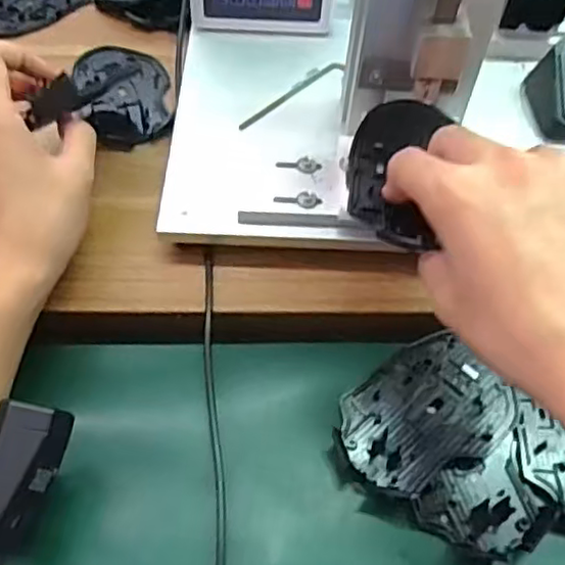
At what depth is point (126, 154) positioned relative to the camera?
18.24 inches

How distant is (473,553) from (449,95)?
257 millimetres

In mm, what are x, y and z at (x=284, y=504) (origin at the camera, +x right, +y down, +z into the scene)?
(1, 122, 356)

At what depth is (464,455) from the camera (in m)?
0.36

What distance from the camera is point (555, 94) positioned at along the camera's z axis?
1.469ft

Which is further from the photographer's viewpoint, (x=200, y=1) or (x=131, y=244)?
(x=200, y=1)

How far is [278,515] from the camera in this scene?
0.35 metres

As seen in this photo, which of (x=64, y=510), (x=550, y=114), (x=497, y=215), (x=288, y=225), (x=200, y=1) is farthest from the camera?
(x=200, y=1)

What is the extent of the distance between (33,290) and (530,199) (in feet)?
0.82

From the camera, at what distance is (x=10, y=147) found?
1.122 ft

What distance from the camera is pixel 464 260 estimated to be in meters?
0.27

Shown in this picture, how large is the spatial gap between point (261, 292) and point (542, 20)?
28.9cm

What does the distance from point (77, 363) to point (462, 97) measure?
281 mm

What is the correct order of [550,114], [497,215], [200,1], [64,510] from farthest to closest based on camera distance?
[200,1] > [550,114] > [64,510] > [497,215]

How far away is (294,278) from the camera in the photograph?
0.40m

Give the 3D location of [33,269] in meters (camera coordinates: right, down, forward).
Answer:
(-0.134, -0.007, 0.345)

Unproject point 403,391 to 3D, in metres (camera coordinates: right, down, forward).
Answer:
(0.070, 0.064, 0.382)

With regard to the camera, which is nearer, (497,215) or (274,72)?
(497,215)

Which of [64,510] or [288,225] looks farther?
[288,225]

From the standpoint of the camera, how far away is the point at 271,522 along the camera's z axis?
0.35 meters

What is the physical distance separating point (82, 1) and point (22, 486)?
44.5 cm

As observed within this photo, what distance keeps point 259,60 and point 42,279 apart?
0.799 feet

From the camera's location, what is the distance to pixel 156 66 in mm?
521
